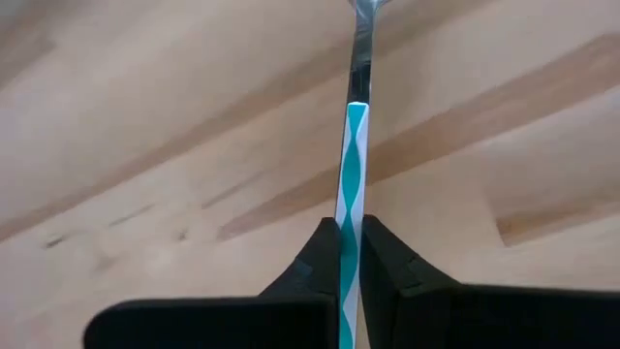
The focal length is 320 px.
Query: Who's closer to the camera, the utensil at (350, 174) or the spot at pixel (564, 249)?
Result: The utensil at (350, 174).
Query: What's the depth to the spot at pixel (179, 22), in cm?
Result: 12.7 centimeters.
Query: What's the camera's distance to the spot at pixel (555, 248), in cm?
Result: 12.2 centimeters.
